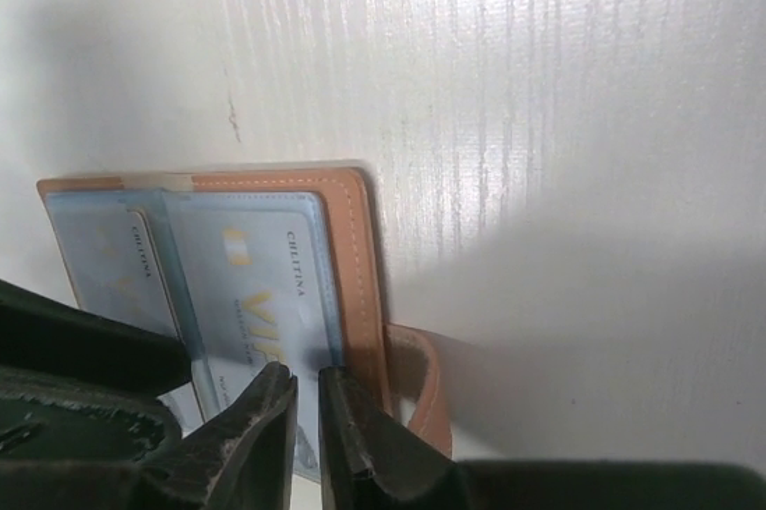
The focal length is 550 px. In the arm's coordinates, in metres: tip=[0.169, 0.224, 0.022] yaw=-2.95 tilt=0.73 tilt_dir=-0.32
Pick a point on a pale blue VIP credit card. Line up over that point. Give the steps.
Pale blue VIP credit card: at (222, 271)
Spot straight below the gripper: (330, 355)
Offset right in the picture ~ -0.042 m
Offset up in the picture ~ 0.013 m
Picture right, in the arm's axes = (cos(yaw), sin(yaw)) = (cos(-2.95), sin(-2.95)) = (-0.982, -0.190)
Picture up, in the arm's axes = (-sin(yaw), cos(yaw)) = (0.190, -0.982)
Move = offset right * picture right + offset up * picture up = -0.042 * (-0.982, -0.190) + 0.013 * (0.190, -0.982) = (0.044, -0.005) m
New position = tip + move = (0.169, 0.224) + (0.044, -0.005) = (0.213, 0.219) m
Length of the move = sqrt(0.044**2 + (-0.005)**2) = 0.044 m
Lined up already (within 0.02 m)? 0.044 >= 0.02, so no
